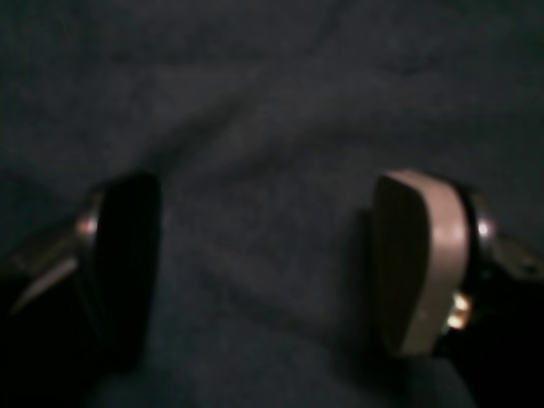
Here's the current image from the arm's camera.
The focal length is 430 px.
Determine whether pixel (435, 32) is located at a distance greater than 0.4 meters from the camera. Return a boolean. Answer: False
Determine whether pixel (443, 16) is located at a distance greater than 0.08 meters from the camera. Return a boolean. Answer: True
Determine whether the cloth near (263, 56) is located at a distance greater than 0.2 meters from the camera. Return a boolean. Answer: False
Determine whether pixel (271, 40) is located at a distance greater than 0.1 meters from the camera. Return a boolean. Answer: True
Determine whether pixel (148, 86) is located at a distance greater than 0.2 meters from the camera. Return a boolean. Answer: False
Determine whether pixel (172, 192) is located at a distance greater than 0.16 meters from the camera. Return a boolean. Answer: False
